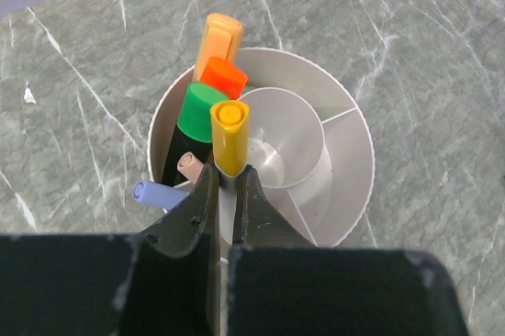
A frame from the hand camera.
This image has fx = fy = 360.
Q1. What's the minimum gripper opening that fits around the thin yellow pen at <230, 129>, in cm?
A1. 1.2cm or so.

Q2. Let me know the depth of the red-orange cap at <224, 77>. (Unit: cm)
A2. Roughly 20.8cm.

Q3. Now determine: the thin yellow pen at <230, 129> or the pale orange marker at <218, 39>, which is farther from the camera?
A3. It's the pale orange marker.

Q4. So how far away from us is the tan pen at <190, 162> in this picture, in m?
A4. 0.203m, roughly.

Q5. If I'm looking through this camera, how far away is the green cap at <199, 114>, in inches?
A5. Approximately 8.1in.

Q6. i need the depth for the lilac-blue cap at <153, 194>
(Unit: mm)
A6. It's 194mm away.

